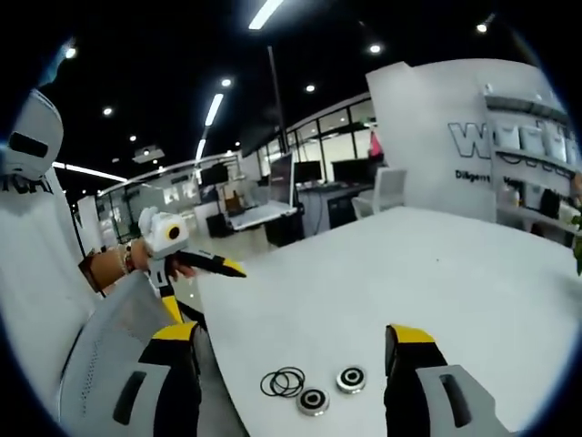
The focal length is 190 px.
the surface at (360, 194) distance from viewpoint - 2195mm.
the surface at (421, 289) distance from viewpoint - 349mm.
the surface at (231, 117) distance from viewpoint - 3493mm.
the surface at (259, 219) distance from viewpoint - 751mm.
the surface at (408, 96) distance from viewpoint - 1606mm.
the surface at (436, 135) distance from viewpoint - 1593mm.
